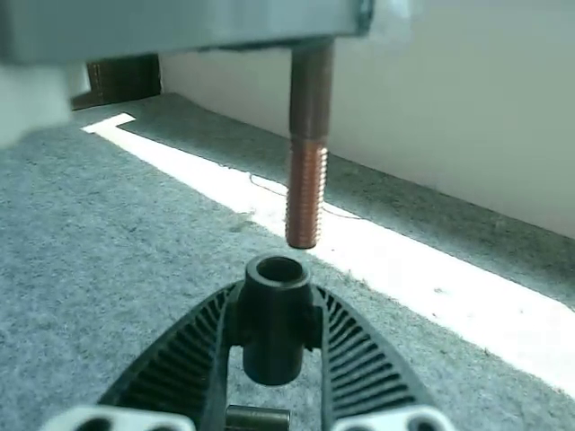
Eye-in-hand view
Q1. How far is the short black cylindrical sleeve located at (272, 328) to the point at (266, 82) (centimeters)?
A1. around 53.4 cm

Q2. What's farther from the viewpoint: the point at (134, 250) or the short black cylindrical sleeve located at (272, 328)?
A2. the point at (134, 250)

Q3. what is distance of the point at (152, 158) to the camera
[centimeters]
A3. around 51.0 cm

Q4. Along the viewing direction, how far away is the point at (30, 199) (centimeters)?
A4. around 40.8 cm

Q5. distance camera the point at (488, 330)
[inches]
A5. around 11.8 in

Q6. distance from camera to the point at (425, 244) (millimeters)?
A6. around 390 mm

